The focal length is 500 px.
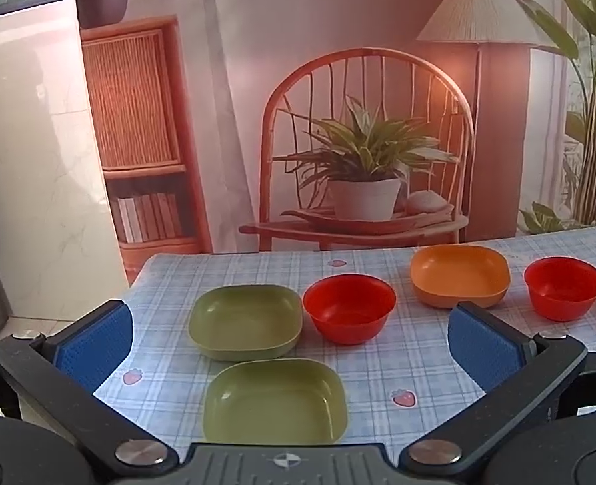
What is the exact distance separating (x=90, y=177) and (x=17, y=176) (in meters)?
0.256

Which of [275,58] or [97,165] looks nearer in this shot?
[275,58]

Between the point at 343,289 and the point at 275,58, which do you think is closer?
the point at 343,289

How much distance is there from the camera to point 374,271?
0.778 metres

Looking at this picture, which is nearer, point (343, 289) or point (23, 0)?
point (343, 289)

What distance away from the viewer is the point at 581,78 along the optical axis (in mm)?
835

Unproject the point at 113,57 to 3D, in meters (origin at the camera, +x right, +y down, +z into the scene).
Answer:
(-0.349, -0.343, 0.846)

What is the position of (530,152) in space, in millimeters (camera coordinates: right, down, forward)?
(471, -172, 919)

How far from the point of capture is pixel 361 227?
996mm

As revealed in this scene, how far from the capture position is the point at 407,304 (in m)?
0.688

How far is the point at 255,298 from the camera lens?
696 mm

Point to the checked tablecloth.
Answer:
[431, 375]

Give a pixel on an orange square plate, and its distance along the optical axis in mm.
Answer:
(461, 275), 726 mm

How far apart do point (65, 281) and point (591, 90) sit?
153.7 centimetres

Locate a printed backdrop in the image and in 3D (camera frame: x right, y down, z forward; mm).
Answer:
(363,3), at (117, -412, 791)

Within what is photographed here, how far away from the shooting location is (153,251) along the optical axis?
104.1 cm

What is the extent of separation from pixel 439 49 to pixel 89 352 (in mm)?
857

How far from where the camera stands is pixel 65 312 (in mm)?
1533

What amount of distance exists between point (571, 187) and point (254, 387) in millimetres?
798

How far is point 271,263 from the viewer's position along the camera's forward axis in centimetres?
82.4
